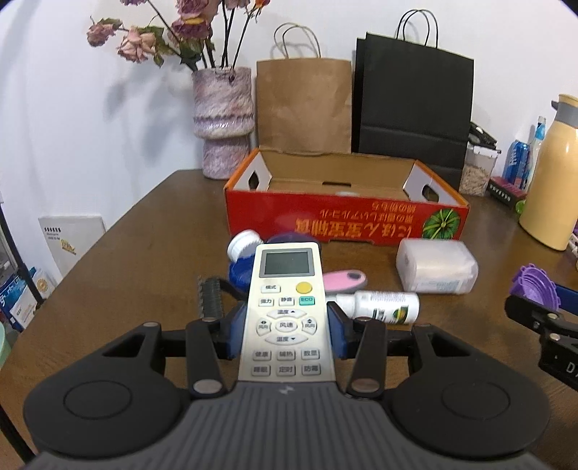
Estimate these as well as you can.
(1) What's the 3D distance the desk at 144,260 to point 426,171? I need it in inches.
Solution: 19.5 in
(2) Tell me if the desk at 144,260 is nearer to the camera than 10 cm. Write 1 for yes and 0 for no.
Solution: 0
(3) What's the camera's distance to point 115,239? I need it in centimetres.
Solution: 36.0 cm
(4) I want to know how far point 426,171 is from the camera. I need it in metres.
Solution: 0.452 m
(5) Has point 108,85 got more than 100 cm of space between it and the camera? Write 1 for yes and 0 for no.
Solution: 0
